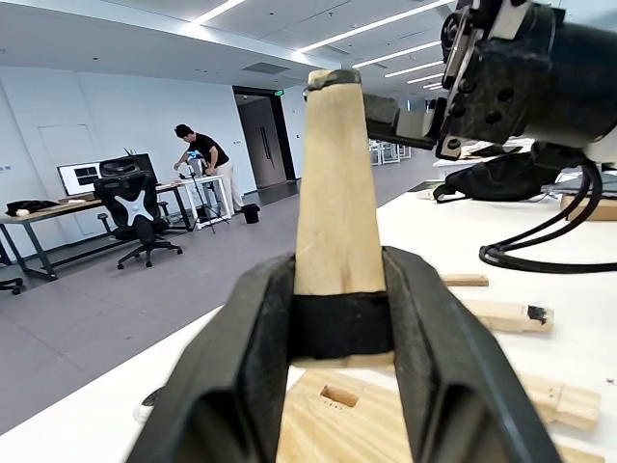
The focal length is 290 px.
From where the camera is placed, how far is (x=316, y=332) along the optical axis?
3.23 inches

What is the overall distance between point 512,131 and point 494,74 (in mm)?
31

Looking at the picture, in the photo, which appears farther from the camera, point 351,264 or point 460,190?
point 460,190

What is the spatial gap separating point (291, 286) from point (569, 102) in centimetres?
17.0

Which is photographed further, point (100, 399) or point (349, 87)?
point (100, 399)

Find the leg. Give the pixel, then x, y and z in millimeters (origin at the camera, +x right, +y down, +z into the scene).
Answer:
(333, 213), at (5, -11, 98)

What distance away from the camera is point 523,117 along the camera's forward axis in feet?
0.503

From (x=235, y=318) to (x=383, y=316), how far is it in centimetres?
4.1

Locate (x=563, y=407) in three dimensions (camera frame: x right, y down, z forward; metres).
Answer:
(0.176, 0.115, 0.208)

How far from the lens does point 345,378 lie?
267 mm

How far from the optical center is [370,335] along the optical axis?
80 mm

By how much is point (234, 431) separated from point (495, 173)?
857 mm

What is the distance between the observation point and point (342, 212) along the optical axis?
9.8 cm

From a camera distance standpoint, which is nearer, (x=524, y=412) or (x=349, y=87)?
(x=524, y=412)

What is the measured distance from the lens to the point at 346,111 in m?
0.123

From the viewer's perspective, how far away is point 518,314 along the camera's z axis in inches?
12.27

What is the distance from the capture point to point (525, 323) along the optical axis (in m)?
0.304

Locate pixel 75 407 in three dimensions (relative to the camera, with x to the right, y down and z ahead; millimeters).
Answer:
(-274, 180, 326)
